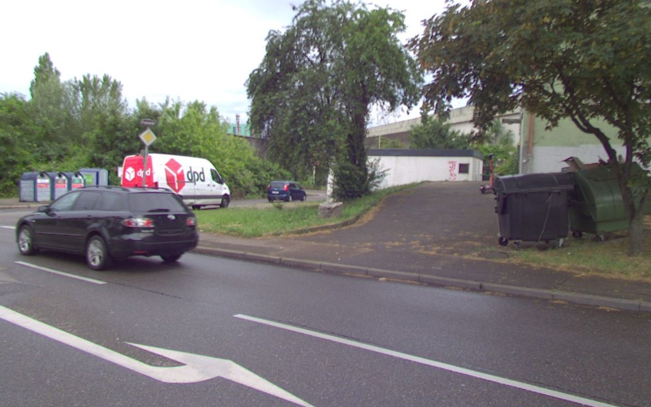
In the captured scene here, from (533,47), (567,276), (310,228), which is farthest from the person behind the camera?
(310,228)

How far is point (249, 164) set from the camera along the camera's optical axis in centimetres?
4710

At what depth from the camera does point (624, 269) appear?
8454 millimetres

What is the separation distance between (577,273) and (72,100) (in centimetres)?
4090

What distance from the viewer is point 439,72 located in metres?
9.80

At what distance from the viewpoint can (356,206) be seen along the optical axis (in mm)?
16368

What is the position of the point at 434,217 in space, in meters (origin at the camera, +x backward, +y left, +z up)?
(-14.19, -2.93, -0.37)

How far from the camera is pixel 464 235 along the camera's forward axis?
39.8ft

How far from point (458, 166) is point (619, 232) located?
22140mm

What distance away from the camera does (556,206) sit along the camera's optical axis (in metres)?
10.0

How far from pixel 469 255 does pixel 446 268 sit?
4.51ft

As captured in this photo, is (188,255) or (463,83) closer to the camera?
(188,255)

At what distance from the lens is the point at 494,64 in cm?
757

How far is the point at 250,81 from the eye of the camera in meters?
18.0

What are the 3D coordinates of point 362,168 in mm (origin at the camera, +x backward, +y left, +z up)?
(-18900, -1336, 1217)

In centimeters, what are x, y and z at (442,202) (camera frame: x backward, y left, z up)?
(-1590, -349, 4)

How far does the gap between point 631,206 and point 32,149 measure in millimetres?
38852

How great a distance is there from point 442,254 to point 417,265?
1.46 m

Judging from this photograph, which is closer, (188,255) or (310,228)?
(188,255)

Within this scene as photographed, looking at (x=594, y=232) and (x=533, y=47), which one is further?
(x=594, y=232)

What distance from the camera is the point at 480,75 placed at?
8.81m

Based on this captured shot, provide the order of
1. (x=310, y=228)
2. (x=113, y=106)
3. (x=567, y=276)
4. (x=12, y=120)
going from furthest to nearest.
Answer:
(x=113, y=106) > (x=12, y=120) > (x=310, y=228) > (x=567, y=276)

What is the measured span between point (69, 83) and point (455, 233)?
40.4 metres
